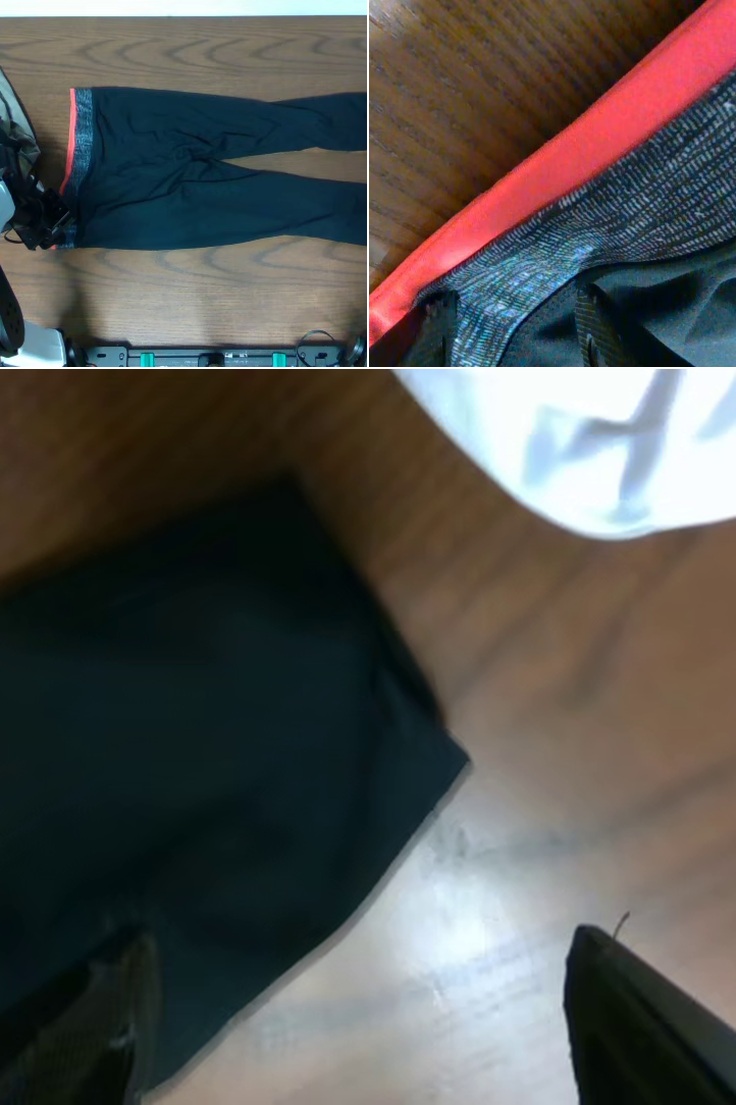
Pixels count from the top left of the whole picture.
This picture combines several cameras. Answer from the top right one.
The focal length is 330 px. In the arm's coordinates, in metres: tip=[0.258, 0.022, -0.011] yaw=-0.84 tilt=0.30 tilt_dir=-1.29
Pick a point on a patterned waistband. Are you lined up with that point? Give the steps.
Patterned waistband: pixel (676, 174)
Going straight down, the gripper lands at: (510, 295)
Error right in the picture ≈ 0.039 m
Error up in the picture ≈ 0.040 m
Picture right, in the arm's axes = (cos(yaw), sin(yaw)) = (cos(-0.84), sin(-0.84)) = (0.667, -0.745)
Picture up, in the arm's axes = (-sin(yaw), cos(yaw)) = (0.745, 0.667)
Move = error right * picture right + error up * picture up = 0.039 * (0.667, -0.745) + 0.040 * (0.745, 0.667) = (0.056, -0.002) m
New position = tip + move = (0.258, 0.022) + (0.056, -0.002) = (0.314, 0.020) m
Length of the move = sqrt(0.056^2 + (-0.002)^2) = 0.056 m
Lined up (within 0.02 m)? 0.056 >= 0.02, so no
